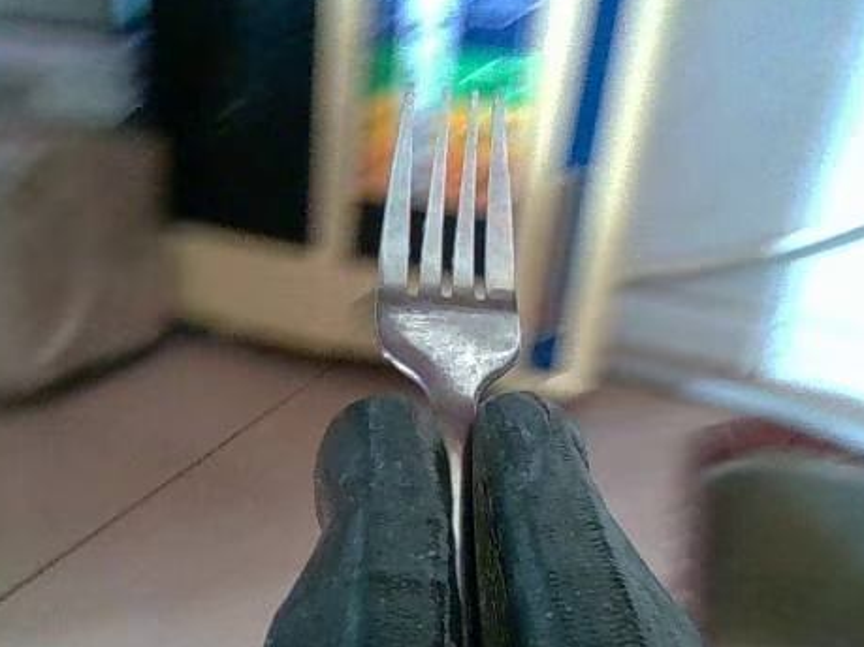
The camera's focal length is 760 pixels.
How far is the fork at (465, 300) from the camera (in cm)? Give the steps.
Actual size ≈ 2.3 cm
Edge pixels: (377, 300), (514, 300)
Size in the image = 514 - 377 = 137 px
Depth = focal length * actual size / size in the image = 760 * 2.3 / 137 = 12.8 cm
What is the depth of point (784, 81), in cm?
41.4
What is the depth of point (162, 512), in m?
0.271
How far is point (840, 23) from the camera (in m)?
0.400
